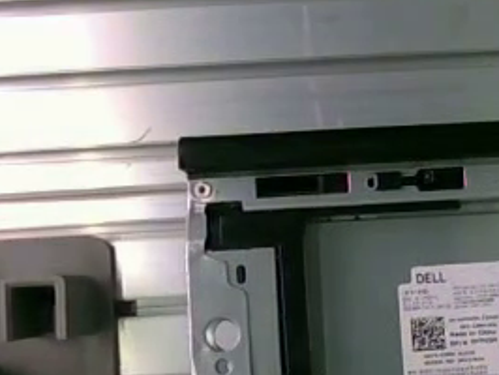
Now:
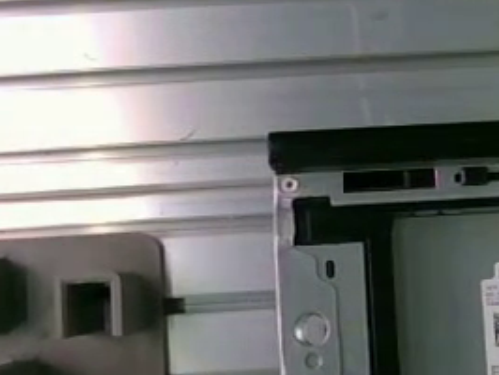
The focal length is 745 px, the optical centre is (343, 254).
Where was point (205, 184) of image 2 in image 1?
[158, 187]
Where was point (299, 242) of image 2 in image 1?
[210, 248]
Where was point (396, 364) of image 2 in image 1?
[308, 370]
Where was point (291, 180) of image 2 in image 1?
[204, 186]
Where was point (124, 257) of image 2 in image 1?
[71, 260]
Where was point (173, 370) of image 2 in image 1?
[124, 372]
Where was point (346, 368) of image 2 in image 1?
[256, 374]
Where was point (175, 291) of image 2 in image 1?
[126, 294]
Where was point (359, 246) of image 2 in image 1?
[270, 251]
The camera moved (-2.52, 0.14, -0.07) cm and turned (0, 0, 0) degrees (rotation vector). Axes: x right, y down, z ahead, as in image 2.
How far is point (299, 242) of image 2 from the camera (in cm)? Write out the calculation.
Same point in image 1: (210, 248)
Lens distortion: small
Corrected for the turn = (210, 248) rotated by (0, 0, 0) degrees = (210, 248)
Parallax in x = 210 − 299 = -89 px
Pixels from centre = 210 − 343 = -133 px
Depth = (focal length × move right − pixels from centre × move ahead) / parallax = (745 × (-2.52) − (-133) × (-0.07)) / (-89) = (-1877.4 − 9.31) / (-89) = -1886.71 / (-89) = 21.2 cm
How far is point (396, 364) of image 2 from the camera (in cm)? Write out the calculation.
Same point in image 1: (308, 370)
Lens distortion: small
Corrected for the turn = (308, 370) rotated by (0, 0, 0) degrees = (308, 370)
Parallax in x = 308 − 396 = -88 px
Pixels from centre = 308 − 343 = -35 px
Depth = (focal length × move right − pixels from centre × move ahead) / parallax = (745 × (-2.52) − (-35) × (-0.07)) / (-88) = (-1877.4 − 2.45) / (-88) = -1879.85 / (-88) = 21.4 cm
